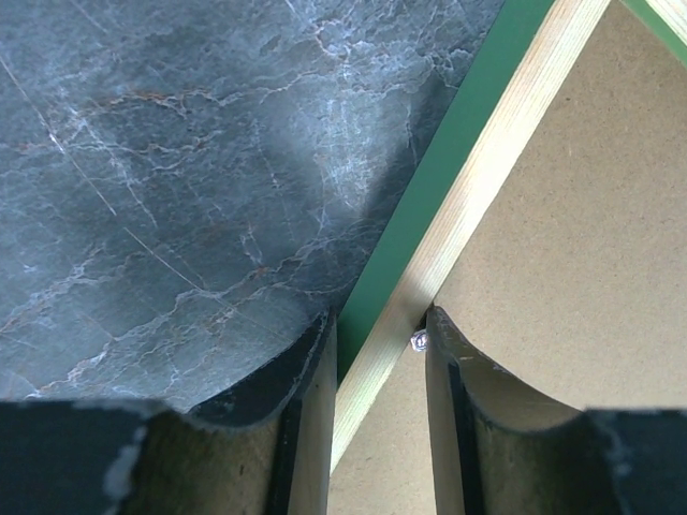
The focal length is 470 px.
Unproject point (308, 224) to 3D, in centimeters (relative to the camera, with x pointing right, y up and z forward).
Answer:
(-1.0, 0.9, 13.5)

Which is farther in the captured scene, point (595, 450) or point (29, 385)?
point (29, 385)

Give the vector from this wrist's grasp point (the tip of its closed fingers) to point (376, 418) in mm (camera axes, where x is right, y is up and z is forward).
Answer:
(-1, -39, 18)

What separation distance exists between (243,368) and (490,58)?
11.8 cm

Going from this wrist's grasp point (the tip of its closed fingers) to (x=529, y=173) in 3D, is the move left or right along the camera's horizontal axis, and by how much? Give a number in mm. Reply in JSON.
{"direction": "right", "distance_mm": 44}

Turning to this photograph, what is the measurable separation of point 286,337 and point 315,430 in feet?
0.218

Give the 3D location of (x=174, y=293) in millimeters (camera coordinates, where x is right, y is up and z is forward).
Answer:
(-46, -10, 133)

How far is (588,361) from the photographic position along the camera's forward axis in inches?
7.60

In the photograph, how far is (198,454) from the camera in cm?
4.3

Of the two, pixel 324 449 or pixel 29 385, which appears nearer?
pixel 324 449

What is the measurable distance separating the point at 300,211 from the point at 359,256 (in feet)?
0.081

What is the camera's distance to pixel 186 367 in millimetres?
145

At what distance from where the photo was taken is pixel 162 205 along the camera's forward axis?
121mm

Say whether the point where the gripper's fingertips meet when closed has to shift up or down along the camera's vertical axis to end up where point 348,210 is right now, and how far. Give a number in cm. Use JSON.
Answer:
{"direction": "up", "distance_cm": 3.3}

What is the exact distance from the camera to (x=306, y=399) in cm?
8.0

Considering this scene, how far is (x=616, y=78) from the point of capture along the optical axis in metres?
0.132

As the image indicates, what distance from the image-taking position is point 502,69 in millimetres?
116

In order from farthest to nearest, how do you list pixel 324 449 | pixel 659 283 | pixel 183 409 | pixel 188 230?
pixel 659 283
pixel 183 409
pixel 188 230
pixel 324 449

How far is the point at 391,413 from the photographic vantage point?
0.549 ft

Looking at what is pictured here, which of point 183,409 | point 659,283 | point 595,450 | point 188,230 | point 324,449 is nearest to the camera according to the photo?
point 595,450

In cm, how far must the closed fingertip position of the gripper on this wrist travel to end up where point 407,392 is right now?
3.5

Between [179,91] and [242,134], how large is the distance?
0.65 inches

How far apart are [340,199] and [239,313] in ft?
0.150

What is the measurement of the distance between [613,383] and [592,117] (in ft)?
0.449

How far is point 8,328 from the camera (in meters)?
0.124

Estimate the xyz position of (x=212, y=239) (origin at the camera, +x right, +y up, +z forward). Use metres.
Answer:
(-0.035, 0.005, 0.129)

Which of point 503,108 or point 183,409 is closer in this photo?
point 503,108
